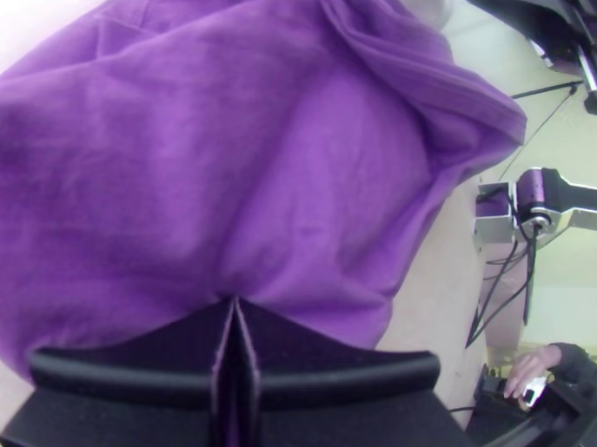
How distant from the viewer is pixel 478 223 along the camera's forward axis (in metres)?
0.365

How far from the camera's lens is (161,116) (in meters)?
0.085

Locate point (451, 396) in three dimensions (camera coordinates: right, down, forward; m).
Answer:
(0.242, 0.246, 0.349)

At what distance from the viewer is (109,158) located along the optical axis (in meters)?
0.076

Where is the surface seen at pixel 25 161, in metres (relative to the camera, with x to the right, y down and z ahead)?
(-0.081, -0.020, 0.061)

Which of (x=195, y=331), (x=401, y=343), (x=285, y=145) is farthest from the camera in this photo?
(x=401, y=343)

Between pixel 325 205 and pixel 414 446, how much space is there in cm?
10.0

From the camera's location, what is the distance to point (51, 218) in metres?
0.068

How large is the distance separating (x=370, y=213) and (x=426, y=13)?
19.5cm

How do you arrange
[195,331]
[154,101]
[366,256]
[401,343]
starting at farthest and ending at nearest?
[401,343] → [366,256] → [154,101] → [195,331]

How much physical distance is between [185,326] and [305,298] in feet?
0.192

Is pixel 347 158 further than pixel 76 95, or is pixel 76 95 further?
pixel 347 158

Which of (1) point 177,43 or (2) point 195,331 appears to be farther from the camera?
(1) point 177,43

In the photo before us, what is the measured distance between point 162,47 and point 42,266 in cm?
8.7

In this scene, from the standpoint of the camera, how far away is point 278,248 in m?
0.113

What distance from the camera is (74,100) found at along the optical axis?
0.068 m

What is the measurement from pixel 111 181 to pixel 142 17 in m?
0.071

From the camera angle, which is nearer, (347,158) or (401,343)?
(347,158)

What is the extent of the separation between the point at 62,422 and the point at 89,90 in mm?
93

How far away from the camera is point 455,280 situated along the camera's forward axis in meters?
0.306

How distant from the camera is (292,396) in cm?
3.8

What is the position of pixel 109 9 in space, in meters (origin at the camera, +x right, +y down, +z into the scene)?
(-0.067, -0.086, 0.077)

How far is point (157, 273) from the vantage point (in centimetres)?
8.6
